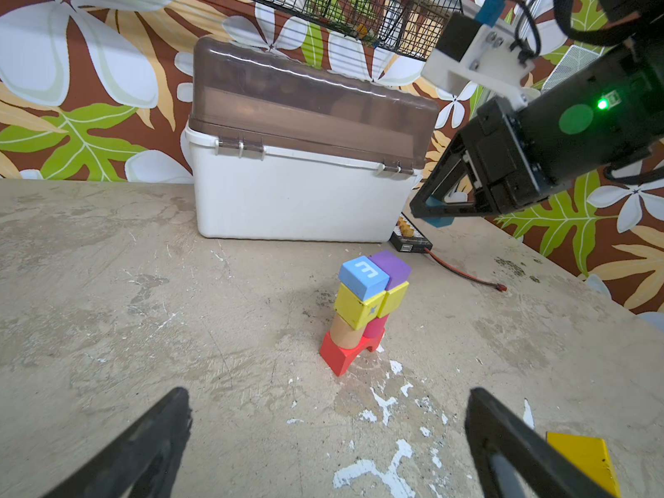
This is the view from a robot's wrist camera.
Is the spot at pixel x=502, y=368 further away from the camera than the spot at pixel x=172, y=459? (yes/no)
Answer: Yes.
Check: the spot at pixel x=427, y=347 nearer than 70 centimeters to camera? (yes/no)
Answer: Yes.
How far is it from the spot at pixel x=219, y=324 over to the spot at pixel x=233, y=184 in centimeters?
Answer: 16.1 centimeters.
What's the depth of the spot at pixel x=576, y=427 in this frame in centimeters?
Answer: 29.2 centimeters.
quick check: the spot at pixel x=219, y=324 or the spot at pixel x=233, y=184 closer to cam?
Answer: The spot at pixel x=219, y=324.
Find the depth of the spot at pixel x=247, y=356. I need it in centimeters.
Answer: 26.2 centimeters.
how far the spot at pixel x=576, y=427 from the spot at pixel x=427, y=347
I need it in centimeters.
Answer: 15.7 centimeters.
